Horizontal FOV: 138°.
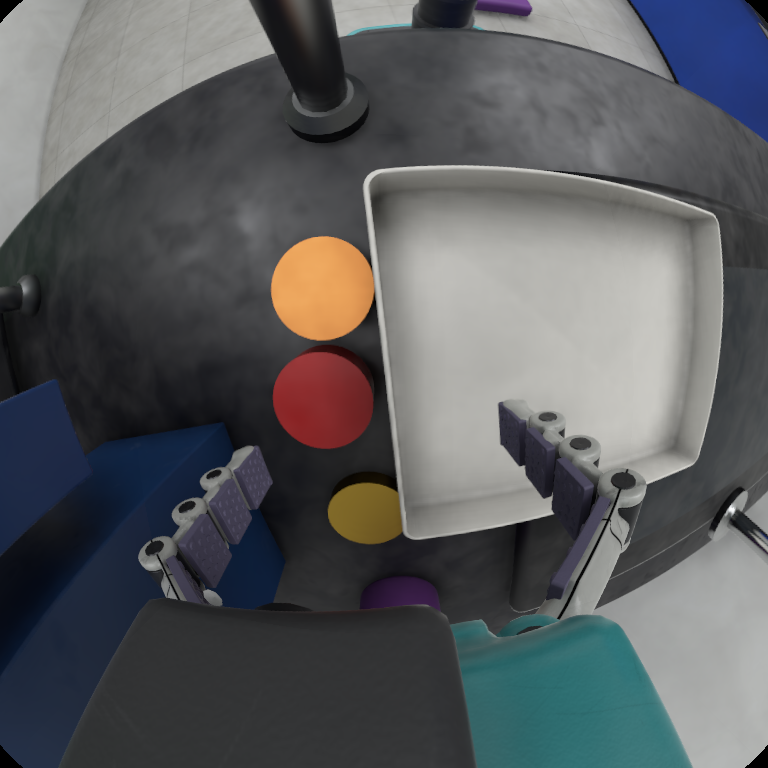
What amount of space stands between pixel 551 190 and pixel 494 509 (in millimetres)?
220

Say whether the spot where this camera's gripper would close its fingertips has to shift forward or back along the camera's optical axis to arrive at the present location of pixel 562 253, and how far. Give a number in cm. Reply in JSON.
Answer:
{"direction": "forward", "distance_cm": 2.9}

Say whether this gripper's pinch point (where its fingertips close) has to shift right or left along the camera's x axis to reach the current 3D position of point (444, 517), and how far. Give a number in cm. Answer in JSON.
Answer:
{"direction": "right", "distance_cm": 4.5}

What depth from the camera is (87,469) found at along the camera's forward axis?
0.333 ft

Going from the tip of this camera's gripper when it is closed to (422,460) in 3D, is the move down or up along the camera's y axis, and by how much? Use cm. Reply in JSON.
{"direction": "down", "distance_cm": 2.4}

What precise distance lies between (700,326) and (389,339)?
27.3 centimetres

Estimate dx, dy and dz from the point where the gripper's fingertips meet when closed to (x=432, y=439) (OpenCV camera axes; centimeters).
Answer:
(3.5, 0.8, 6.5)

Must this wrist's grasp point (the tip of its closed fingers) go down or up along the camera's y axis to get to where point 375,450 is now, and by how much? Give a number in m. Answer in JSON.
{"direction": "down", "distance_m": 0.025}

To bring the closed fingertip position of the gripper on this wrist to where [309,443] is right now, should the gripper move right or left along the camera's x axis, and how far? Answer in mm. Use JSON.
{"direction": "left", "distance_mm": 51}

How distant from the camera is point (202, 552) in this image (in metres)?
0.085

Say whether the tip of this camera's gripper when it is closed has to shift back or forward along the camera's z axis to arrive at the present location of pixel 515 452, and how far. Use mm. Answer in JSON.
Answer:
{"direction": "back", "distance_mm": 22}

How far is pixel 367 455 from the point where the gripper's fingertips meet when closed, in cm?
11.6

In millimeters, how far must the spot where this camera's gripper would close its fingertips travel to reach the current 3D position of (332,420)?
77

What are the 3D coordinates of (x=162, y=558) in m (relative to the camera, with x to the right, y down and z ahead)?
(-0.068, 0.054, 0.071)

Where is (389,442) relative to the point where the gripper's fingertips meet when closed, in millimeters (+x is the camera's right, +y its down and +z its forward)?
(7, 18, 108)

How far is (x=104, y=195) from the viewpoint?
0.183m

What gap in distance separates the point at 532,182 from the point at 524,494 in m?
0.214

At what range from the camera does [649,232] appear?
16.7 centimetres

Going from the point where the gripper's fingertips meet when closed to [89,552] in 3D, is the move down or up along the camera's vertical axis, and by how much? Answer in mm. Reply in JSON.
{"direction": "down", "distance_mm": 51}

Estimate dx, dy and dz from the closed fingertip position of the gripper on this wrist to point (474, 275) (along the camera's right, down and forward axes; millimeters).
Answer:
(58, -96, 35)
